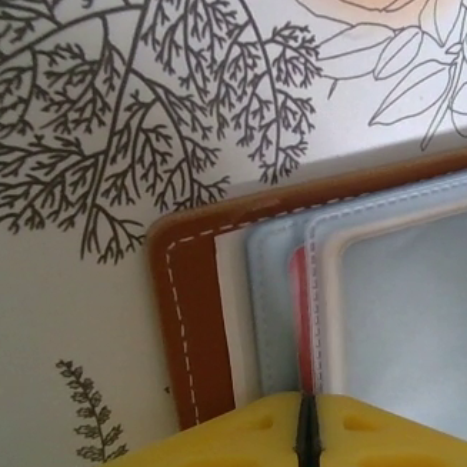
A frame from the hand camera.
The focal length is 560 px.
Input: Estimate the camera's range to the red card @ (300, 316). Give it in millimetres.
Output: 90 mm, roughly.
Input: Vertically, in the tool's frame, how far is it from the tool tip's line to the red card @ (300, 316)? Give it in millimetres.
Output: 18 mm up relative to the gripper axis.
